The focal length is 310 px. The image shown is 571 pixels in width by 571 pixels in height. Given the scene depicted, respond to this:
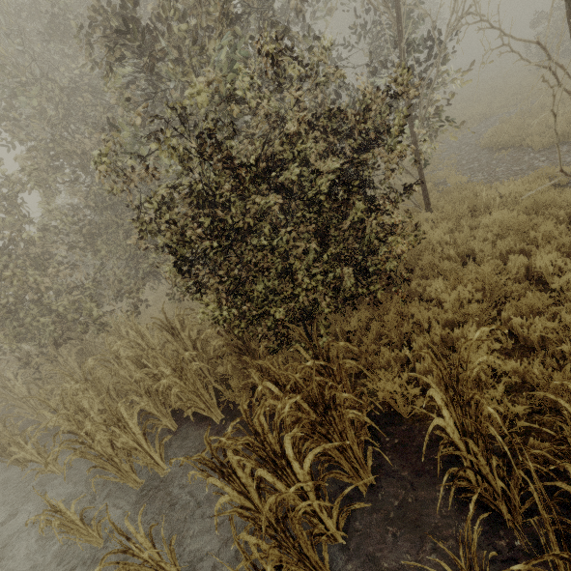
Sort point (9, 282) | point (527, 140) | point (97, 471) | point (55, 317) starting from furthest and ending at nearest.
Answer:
point (527, 140), point (55, 317), point (9, 282), point (97, 471)

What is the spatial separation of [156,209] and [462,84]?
9.32m

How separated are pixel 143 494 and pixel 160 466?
1.46ft

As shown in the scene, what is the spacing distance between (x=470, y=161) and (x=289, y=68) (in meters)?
10.7

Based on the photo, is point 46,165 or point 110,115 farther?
point 46,165

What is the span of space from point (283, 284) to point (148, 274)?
263 inches

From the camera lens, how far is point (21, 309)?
800 centimetres

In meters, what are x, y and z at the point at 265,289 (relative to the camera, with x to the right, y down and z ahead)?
(-0.28, 0.06, 4.42)

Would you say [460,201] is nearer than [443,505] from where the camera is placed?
No

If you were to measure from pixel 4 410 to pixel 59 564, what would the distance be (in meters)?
8.49

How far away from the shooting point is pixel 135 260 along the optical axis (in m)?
10.3

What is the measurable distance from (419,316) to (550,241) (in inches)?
107

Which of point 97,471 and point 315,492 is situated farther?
point 97,471

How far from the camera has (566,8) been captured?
15.5 ft

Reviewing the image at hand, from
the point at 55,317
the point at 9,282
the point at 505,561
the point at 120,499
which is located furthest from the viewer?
the point at 55,317

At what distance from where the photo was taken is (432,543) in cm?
275

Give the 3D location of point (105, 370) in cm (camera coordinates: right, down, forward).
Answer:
(-345, 165, 597)

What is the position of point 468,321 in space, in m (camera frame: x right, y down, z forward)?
(2.73, 0.54, 4.55)

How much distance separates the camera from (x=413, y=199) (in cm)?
837

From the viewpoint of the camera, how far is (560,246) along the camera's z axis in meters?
5.11

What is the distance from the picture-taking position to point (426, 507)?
301cm

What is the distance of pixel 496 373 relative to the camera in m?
3.89

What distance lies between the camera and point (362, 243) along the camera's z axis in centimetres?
462
